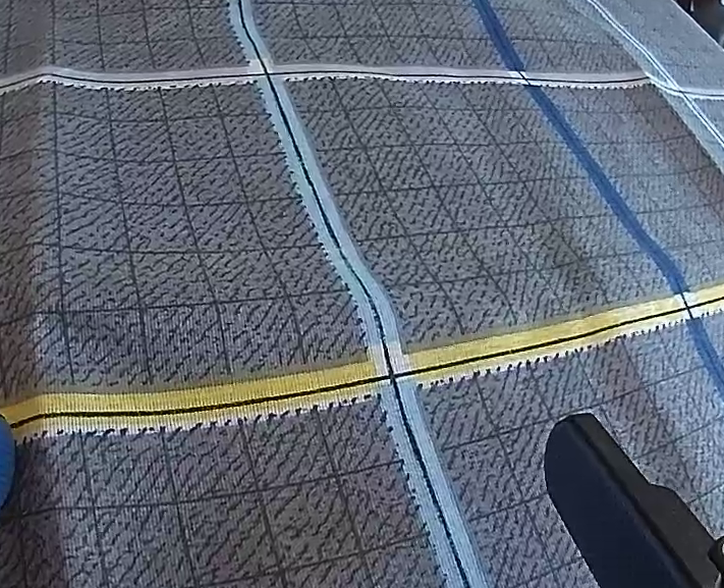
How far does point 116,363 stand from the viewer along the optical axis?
0.407 feet

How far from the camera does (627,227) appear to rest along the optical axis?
0.20 meters

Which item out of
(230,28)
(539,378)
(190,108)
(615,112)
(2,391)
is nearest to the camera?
(2,391)

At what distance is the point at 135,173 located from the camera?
15.4 cm

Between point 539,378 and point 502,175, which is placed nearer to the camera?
point 539,378

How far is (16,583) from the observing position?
3.69 inches

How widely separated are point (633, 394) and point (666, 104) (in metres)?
0.16

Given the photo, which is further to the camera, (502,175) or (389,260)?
(502,175)

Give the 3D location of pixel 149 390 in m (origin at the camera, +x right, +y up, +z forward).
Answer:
(-0.043, -0.021, 0.123)

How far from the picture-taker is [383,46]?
0.22 metres

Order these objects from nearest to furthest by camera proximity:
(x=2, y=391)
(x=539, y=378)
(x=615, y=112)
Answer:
(x=2, y=391) → (x=539, y=378) → (x=615, y=112)

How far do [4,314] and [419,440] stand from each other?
0.10 meters

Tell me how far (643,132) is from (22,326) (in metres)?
0.23

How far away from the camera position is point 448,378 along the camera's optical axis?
145 mm

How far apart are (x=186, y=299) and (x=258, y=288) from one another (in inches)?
0.67

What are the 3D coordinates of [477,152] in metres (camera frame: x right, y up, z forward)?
(0.038, 0.045, 0.196)

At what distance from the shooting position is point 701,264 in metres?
0.20

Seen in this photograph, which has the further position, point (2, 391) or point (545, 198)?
point (545, 198)

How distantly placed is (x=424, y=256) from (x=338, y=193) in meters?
0.03

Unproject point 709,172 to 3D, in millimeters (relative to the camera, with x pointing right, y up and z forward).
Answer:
(148, 47, 233)

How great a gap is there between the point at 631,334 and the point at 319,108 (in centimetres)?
11.6

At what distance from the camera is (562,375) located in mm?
154

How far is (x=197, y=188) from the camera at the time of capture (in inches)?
6.19
